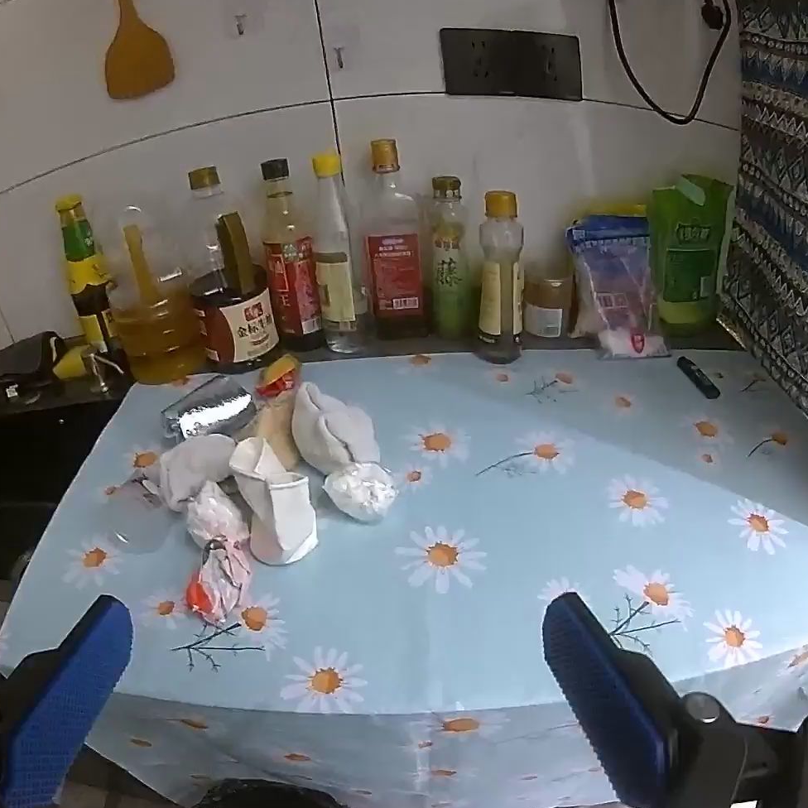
Input: Can you confirm whether the white tissue @ (363, 489) is narrower than 3 centimeters? (yes/no)
Output: no
Input: For reaching the daisy-print cloth @ (377, 672), does the white tissue @ (363, 489) go up or down in the picture?
Output: down
